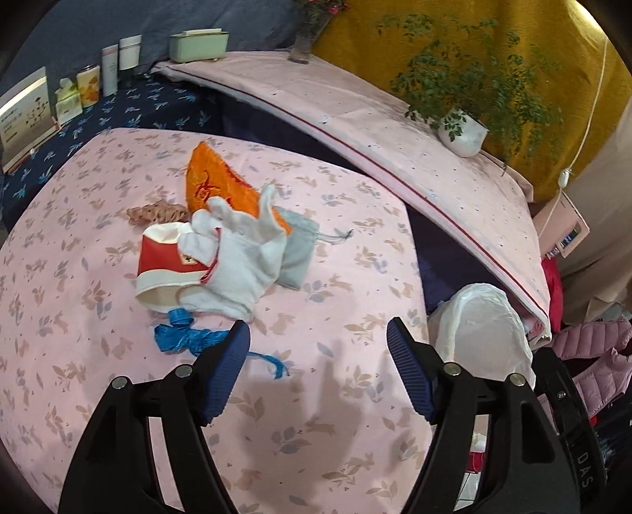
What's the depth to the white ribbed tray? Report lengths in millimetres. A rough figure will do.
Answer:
No white ribbed tray visible.
Tell me whether the blue ribbon is closer to the camera than pixel (444,257). True or false?
Answer:
True.
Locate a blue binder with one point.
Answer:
Not in view.
How much distance separates the camera from the white glove? Report lengths in millimetres. A rough figure will do.
Answer:
205
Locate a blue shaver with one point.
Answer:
Blue shaver not visible.
The pink floral table located at (336,435) is how far from the camera? Report lengths in millimetres. A rough figure will do.
Answer:
177
